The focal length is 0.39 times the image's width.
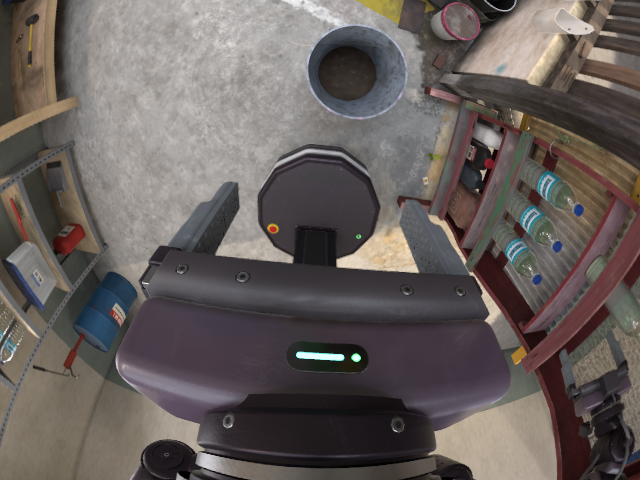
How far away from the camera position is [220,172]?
1173mm

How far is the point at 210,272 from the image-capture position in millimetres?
71

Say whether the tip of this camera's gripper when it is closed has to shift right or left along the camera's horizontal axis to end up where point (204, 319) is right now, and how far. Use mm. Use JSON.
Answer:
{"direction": "left", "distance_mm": 31}

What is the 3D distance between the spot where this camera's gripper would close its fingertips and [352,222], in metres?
0.886

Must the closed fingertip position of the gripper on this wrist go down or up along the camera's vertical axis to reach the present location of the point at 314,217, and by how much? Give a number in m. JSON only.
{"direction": "up", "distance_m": 0.068}

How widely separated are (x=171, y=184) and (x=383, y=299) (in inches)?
57.39

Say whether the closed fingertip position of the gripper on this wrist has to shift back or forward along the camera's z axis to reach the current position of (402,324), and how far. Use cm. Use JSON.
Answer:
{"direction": "back", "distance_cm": 9.9}

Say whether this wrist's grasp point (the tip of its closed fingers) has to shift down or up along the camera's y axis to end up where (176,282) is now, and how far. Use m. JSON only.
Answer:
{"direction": "down", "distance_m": 0.038}

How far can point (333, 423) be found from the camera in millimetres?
34

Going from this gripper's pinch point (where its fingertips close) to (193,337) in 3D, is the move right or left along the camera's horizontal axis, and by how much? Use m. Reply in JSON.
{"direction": "left", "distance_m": 0.032}

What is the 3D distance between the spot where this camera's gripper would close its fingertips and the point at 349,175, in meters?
0.787

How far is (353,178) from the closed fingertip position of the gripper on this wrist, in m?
0.794

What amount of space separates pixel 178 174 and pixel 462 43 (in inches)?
61.54

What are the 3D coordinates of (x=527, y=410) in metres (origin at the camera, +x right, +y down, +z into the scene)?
(2.467, 2.027, 1.719)

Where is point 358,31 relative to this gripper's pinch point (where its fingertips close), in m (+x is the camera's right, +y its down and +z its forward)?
(0.117, -0.614, 0.408)

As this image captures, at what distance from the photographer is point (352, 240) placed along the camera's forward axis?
1.093m

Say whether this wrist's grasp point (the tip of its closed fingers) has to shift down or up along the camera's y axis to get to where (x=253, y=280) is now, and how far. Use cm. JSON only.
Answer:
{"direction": "down", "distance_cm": 3.7}

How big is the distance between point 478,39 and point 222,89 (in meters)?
1.180

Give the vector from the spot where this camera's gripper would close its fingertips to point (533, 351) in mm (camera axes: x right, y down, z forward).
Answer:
(625, 352, 327)

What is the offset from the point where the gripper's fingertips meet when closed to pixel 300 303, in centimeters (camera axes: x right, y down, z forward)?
(-0.7, 4.2, -9.6)
